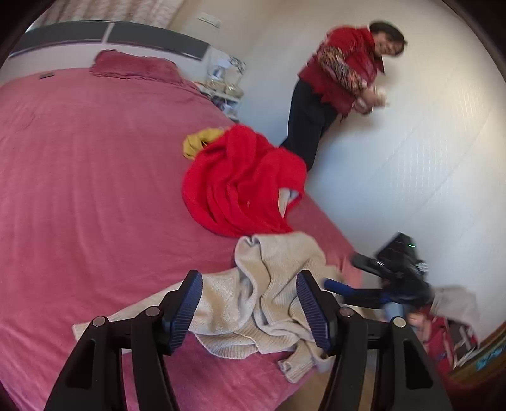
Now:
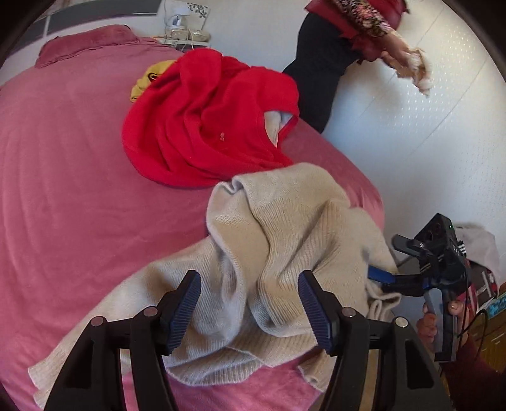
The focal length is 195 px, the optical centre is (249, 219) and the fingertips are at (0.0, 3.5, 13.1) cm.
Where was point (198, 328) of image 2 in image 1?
[223, 317]
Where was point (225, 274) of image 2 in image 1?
[243, 289]
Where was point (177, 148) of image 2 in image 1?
[220, 208]
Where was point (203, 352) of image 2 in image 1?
[224, 331]
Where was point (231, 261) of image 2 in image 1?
[250, 281]
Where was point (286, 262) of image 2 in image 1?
[279, 290]
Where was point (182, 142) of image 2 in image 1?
[224, 204]
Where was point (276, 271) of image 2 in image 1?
[272, 294]
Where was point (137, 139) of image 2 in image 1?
[196, 195]
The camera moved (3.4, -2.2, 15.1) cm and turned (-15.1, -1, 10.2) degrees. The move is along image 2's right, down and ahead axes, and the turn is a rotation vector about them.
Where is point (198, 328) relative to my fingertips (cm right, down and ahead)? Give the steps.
Match in image 1: (223, 317)
Lens distortion: noticeable, but triangulation still works here
Without the rotation = (223, 317) rotated by (15.1, 1, -10.2) degrees = (240, 261)
Shift in y = 261 − 328 = -67 px
Pixels from centre = 261 − 219 = 42 px
Depth = (focal length × move down − pixels from centre × move ahead) / shift = (195 × (-2.2) − 42 × 15.1) / (-67) = (-429 − 634.2) / (-67) = -1063.2 / (-67) = 15.9 cm
Right of the camera ≈ -4.8 cm
Down from the camera ≈ 10.3 cm
From the fingertips = (right, down, depth) − fingertips = (-4.8, 10.3, 15.9) − (0.0, 3.5, 13.1) = (-4.8, 6.8, 2.8) cm
Would the fingertips close on that exact spot? no
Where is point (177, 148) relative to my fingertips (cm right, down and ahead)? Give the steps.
Match in image 1: (220, 208)
Lens distortion: too large to triangulate
Depth by eye ≈ 24.8 cm
Right of the camera ≈ -10.1 cm
Down from the camera ≈ -9.9 cm
From the fingertips = (right, down, depth) − fingertips = (-10.1, -9.9, 24.8) − (0.0, 3.5, 13.1) = (-10.1, -13.4, 11.7) cm
Would the fingertips close on that exact spot? no
